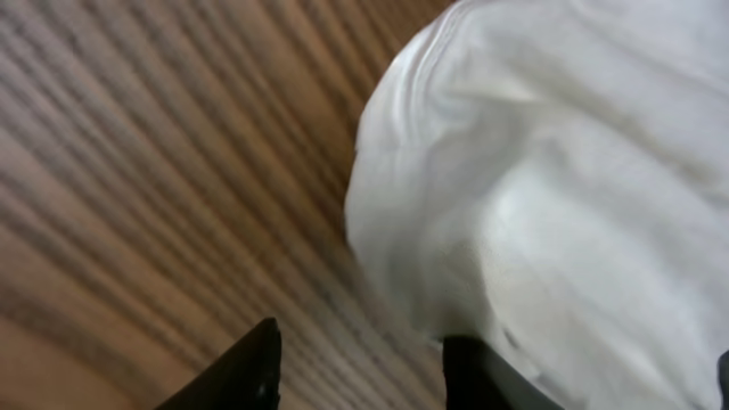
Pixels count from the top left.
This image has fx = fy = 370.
> How far is the spot at pixel (x=148, y=267) from me, looking through this camera? (in centimetres)
9.9 centimeters
> Quick one: depth of the spot at pixel (x=336, y=329)? (in centimetres)
11.9 centimeters
> Can you tell how far the spot at pixel (x=489, y=139) is from the camera? (in centimetres)
10.0 centimeters
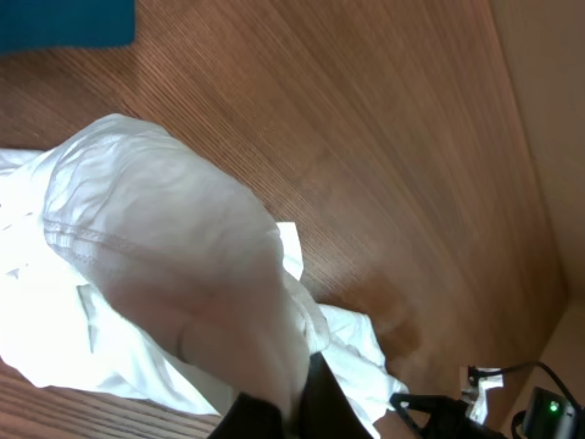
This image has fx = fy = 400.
> How far is the spot at pixel (x=350, y=296) from me, looking through this camera? (in centimetres)
45.1 centimeters
> Quick one: depth of the spot at pixel (x=285, y=189)? (in centimetres)
35.4 centimeters
> Can you tell how far the spot at pixel (x=441, y=378) is from the camera? (in centimetres)
65.7 centimeters
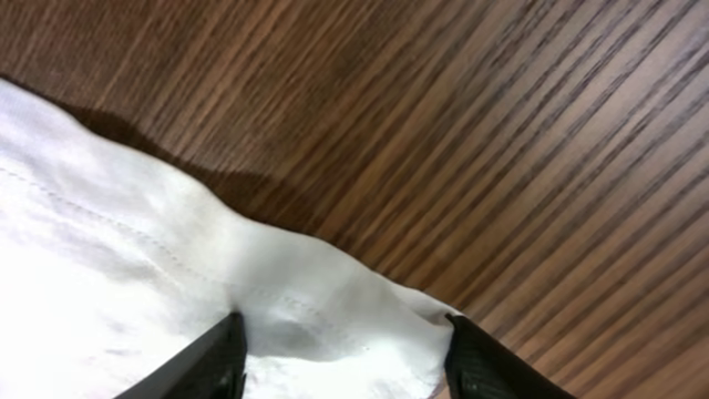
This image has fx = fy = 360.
> How far is the spot at pixel (x=327, y=115) from me, looking through this camera? (in centimetres)
8.0 centimeters
> Quick one: depth of the spot at pixel (x=238, y=121)? (in centimetres)
8.0 centimeters
> Can you tell how far the spot at pixel (x=49, y=51) is from the camera? (in centimetres)
7.5 centimeters
